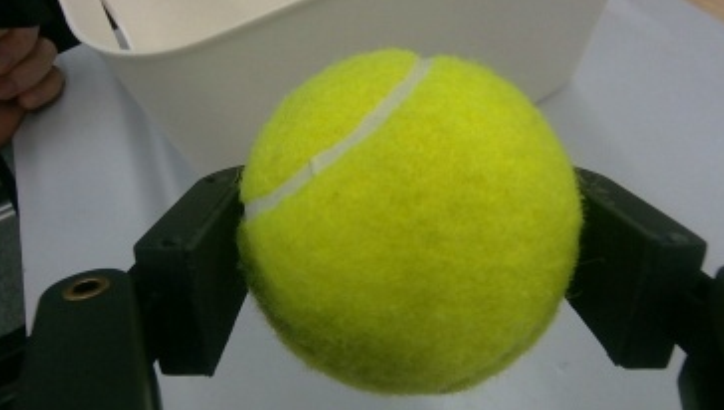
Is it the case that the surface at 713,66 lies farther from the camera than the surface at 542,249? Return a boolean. True
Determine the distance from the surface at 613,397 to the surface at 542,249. Close to 170 millimetres.
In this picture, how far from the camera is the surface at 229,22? It's 305 millimetres away.
